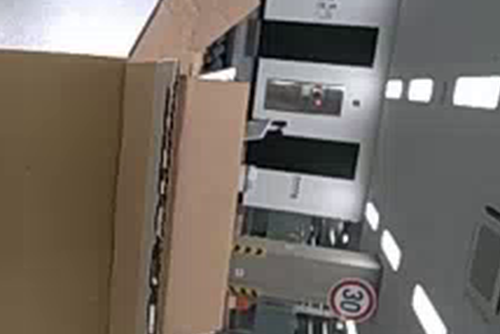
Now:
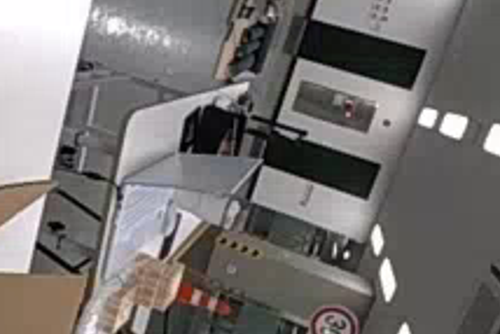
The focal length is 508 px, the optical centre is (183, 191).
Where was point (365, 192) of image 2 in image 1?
[351, 173]
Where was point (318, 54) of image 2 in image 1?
[278, 51]
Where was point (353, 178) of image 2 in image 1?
[337, 162]
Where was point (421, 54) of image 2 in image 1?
[374, 33]
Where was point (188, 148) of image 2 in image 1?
hidden
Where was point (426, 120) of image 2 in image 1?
[393, 92]
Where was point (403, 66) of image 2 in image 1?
[359, 47]
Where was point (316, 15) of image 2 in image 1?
[268, 15]
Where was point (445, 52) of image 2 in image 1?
[396, 26]
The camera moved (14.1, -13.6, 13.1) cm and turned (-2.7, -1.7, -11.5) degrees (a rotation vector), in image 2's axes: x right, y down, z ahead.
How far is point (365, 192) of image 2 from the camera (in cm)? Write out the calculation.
Match in image 1: (351, 173)
Lens distortion: small
Corrected for the turn = (351, 173) rotated by (2.7, 1.7, 11.5) degrees = (371, 185)
Parallax in y = 185 - 192 = -7 px, too small to triangulate
Depth by eye: about 883.0 cm
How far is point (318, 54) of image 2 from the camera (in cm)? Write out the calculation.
Match in image 1: (278, 51)
Lens distortion: small
Corrected for the turn = (278, 51) rotated by (2.7, 1.7, 11.5) degrees = (324, 48)
Parallax in x = 324 - 318 = 6 px, too small to triangulate
Depth by eye: about 864.9 cm
